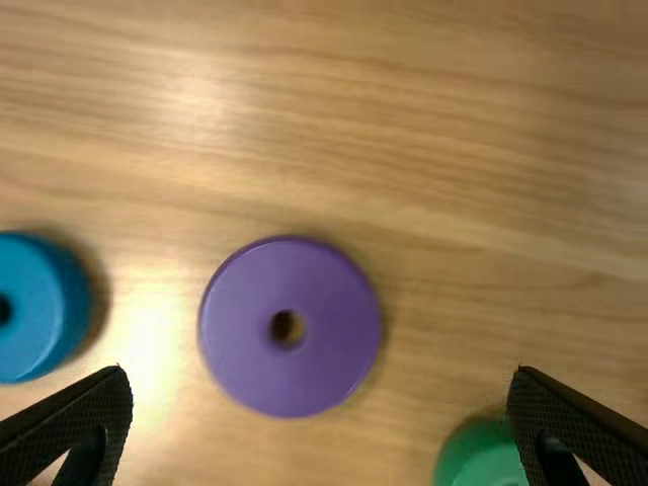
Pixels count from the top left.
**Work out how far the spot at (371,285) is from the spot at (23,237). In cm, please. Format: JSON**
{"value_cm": 15.2}

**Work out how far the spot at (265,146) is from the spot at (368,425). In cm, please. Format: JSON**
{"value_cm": 13.4}

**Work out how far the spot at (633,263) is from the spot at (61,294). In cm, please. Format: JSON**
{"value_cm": 24.8}

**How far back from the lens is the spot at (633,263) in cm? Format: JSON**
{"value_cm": 17.2}

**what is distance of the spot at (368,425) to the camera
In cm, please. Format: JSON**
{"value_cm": 17.6}

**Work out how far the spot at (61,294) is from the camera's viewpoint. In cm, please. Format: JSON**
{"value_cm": 16.4}

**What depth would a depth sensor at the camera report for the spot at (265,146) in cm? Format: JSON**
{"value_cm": 17.8}

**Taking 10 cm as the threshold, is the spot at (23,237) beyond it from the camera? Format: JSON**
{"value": true}

